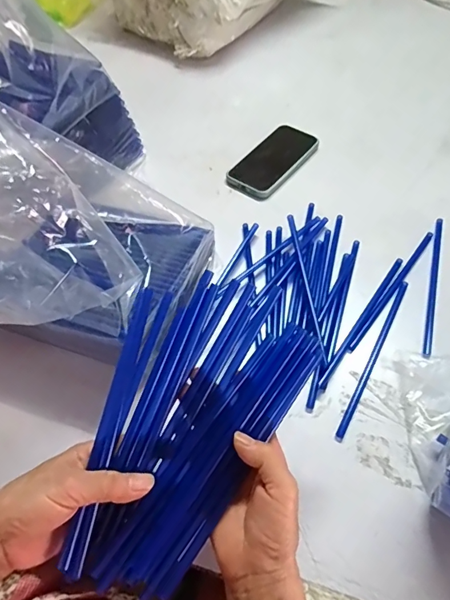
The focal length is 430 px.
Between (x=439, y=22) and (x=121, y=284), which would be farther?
(x=439, y=22)

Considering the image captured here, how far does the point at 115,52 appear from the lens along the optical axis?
2.953ft

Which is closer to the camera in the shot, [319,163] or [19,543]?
[19,543]

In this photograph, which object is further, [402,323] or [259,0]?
[259,0]

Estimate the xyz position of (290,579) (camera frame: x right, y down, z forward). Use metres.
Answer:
(0.046, 0.194, 0.300)

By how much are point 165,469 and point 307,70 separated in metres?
0.77

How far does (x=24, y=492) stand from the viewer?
0.29 metres

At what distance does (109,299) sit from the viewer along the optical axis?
1.355 ft

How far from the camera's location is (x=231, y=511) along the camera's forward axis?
327 millimetres

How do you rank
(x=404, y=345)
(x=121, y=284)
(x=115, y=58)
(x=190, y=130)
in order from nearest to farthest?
(x=121, y=284) < (x=404, y=345) < (x=190, y=130) < (x=115, y=58)

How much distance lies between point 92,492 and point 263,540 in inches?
4.88

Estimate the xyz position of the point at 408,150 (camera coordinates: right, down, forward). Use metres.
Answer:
(0.295, -0.241, 0.696)

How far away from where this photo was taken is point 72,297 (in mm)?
431

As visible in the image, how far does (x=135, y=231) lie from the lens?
0.47 meters

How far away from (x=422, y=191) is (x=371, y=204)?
3.26 inches

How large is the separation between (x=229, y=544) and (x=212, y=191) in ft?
1.60

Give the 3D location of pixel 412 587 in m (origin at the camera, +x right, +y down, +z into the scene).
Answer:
(0.161, 0.247, 0.371)

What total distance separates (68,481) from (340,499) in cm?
25.6

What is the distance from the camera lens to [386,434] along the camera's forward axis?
0.45 metres

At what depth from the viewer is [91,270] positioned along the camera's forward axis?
39.3cm

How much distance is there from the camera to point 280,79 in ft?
2.65

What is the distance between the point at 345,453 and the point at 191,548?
0.627 ft

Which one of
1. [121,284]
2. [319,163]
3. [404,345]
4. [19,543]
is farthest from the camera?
[319,163]
